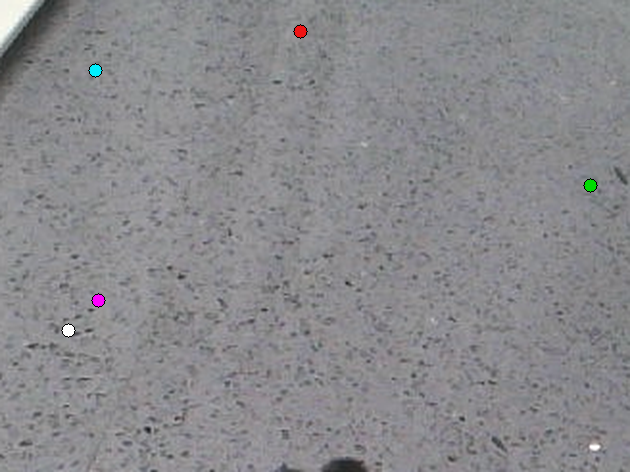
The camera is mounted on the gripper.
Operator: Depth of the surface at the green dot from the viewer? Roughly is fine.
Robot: Around 42 cm
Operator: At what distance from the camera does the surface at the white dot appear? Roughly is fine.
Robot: Around 30 cm
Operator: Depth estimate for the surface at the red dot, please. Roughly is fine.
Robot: Around 45 cm
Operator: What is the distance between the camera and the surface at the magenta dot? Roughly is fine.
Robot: Around 31 cm
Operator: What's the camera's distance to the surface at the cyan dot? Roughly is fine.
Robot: Around 39 cm
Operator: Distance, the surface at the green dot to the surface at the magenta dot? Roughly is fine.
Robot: Around 23 cm
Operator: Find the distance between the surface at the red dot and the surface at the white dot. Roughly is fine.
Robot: Around 21 cm
